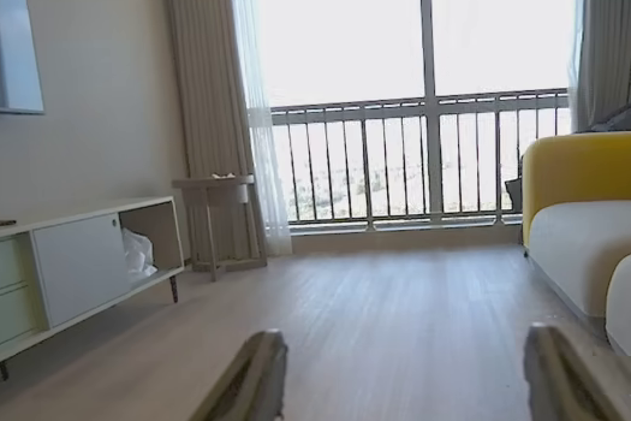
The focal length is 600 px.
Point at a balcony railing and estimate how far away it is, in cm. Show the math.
Location: (386, 161)
Opposite edges: (420, 99), (428, 221)
Apparent size = sqrt((428 - 420)^2 + (221 - 99)^2) = 122 px
True size: about 71.9 cm
Distance from the camera = focal length * true size / apparent size = 600 * 71.9 / 122 = 353.6 cm
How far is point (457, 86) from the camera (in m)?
3.421
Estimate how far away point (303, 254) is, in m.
3.660
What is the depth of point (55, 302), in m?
1.859
